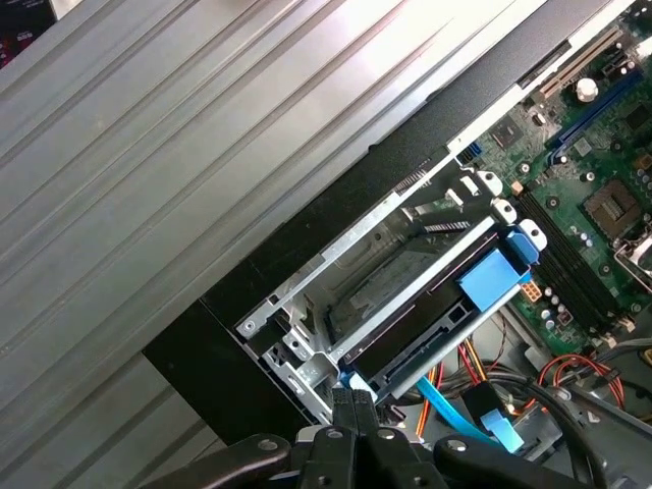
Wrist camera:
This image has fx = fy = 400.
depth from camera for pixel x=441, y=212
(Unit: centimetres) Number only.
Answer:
27
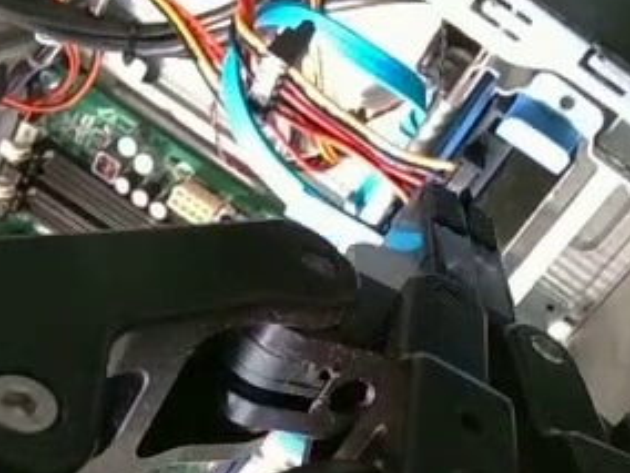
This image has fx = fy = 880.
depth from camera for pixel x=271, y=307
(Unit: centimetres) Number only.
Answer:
10
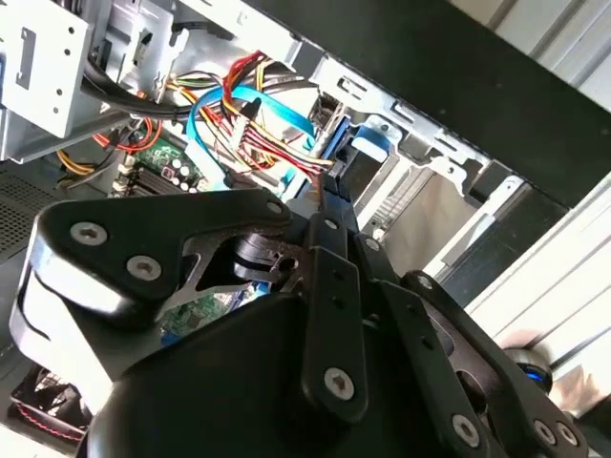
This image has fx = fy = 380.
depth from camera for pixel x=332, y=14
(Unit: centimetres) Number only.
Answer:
14
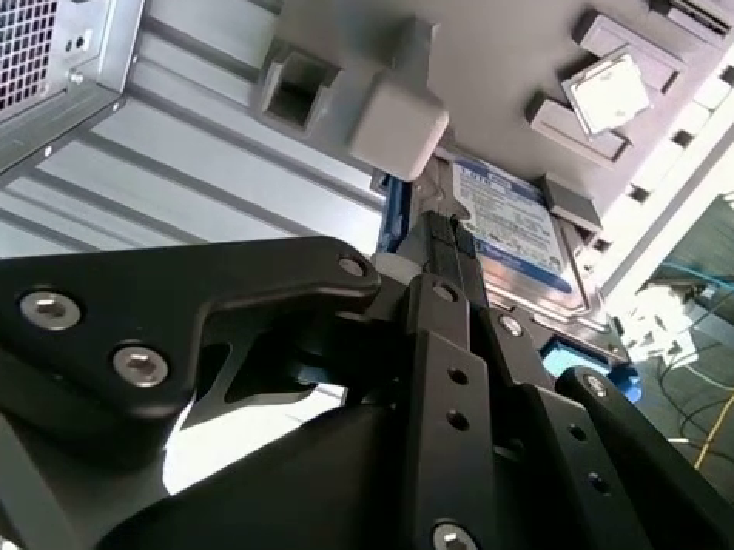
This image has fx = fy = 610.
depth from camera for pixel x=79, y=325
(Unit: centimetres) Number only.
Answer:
8
